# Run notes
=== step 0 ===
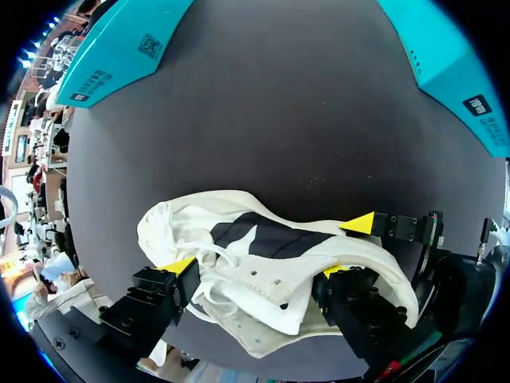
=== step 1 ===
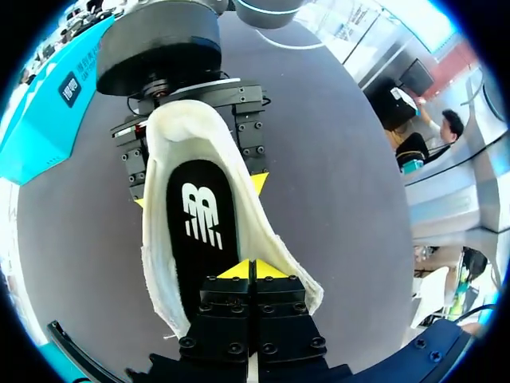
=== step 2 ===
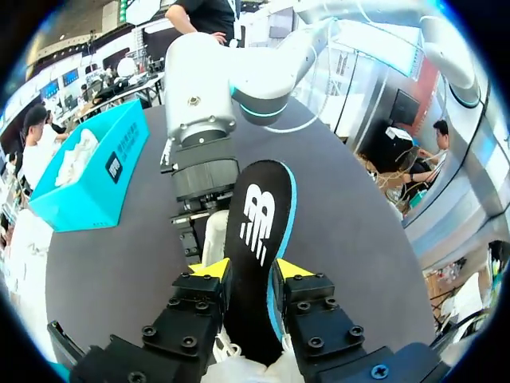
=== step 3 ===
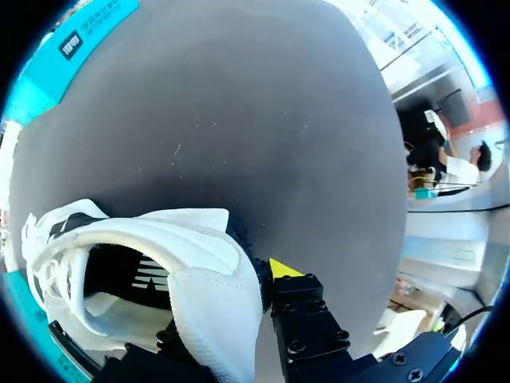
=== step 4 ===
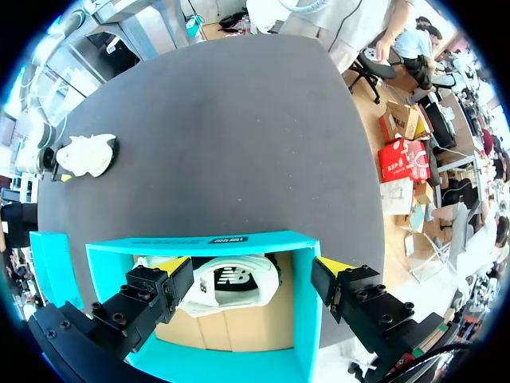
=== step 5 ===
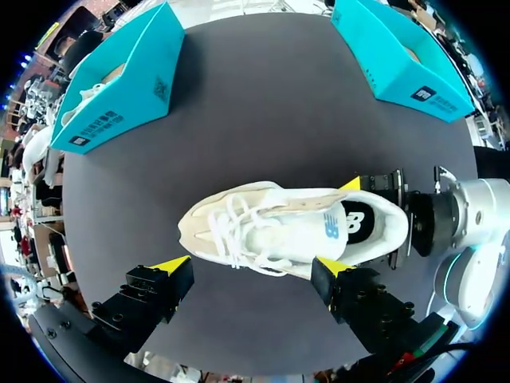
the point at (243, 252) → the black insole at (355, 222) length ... 0.154 metres
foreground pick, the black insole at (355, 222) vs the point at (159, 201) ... the black insole at (355, 222)
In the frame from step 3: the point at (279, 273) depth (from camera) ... 0.096 metres
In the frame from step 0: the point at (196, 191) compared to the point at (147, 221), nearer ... the point at (147, 221)
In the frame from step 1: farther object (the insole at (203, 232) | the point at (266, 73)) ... the point at (266, 73)
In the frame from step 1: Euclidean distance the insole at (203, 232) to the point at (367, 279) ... 0.253 metres
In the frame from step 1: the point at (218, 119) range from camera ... 0.080 metres
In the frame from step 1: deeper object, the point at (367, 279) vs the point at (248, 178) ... the point at (367, 279)
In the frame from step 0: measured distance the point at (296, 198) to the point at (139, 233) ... 0.171 metres
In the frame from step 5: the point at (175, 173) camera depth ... 0.264 metres
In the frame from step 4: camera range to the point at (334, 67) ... 0.366 metres
